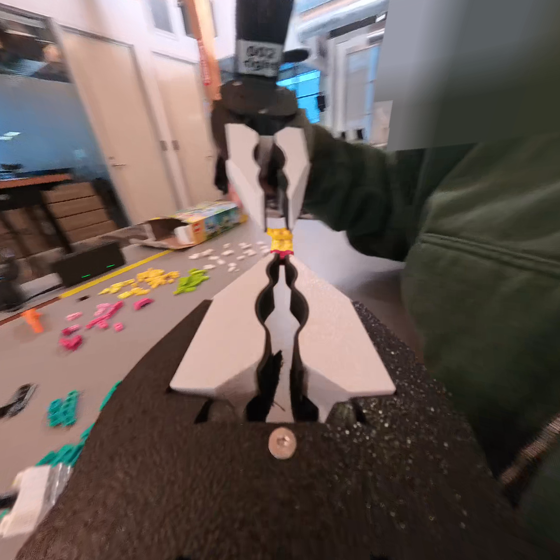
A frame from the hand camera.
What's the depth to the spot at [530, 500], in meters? about 0.115 m
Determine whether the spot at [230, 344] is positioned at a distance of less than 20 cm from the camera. yes
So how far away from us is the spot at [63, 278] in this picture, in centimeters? about 46.9 cm
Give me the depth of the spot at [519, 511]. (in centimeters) about 12.0 cm
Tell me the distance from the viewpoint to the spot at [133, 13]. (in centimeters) about 331.9 cm
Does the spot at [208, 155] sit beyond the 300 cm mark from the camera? yes
